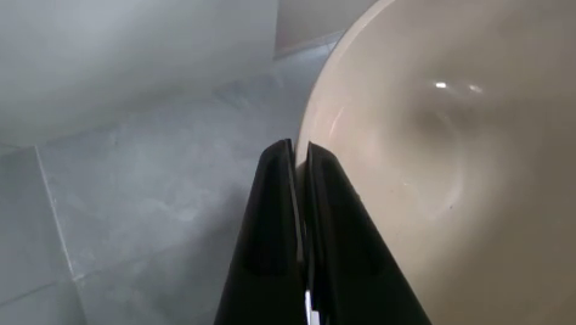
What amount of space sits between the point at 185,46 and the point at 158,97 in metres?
0.170

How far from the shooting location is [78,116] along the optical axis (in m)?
0.545

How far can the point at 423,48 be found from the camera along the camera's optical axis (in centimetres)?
17.0

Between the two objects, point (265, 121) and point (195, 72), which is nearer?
point (195, 72)

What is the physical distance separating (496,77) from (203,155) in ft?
1.927

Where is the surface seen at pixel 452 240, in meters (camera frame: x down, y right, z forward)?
(0.037, 0.078, 0.191)

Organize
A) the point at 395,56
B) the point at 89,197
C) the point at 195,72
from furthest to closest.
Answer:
the point at 89,197, the point at 195,72, the point at 395,56

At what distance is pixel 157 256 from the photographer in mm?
686

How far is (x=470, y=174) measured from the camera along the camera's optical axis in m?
0.195

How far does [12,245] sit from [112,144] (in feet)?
0.763

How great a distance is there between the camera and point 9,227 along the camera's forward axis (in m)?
0.538

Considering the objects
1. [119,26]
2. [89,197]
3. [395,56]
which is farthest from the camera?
[89,197]

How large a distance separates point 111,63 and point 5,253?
315 millimetres

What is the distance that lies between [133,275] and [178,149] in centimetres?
23.7

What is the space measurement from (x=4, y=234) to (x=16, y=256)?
0.120 ft

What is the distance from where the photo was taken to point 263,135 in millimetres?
726

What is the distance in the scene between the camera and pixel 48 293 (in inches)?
23.05

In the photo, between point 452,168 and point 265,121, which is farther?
point 265,121

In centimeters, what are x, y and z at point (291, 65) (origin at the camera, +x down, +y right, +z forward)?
(-18.1, 0.5, 74.8)

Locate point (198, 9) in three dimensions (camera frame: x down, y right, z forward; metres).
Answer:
(-0.147, -0.086, 0.382)

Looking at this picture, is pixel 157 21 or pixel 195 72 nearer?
pixel 157 21

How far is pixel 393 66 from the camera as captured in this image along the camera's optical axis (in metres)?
0.171

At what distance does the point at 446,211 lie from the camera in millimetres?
194
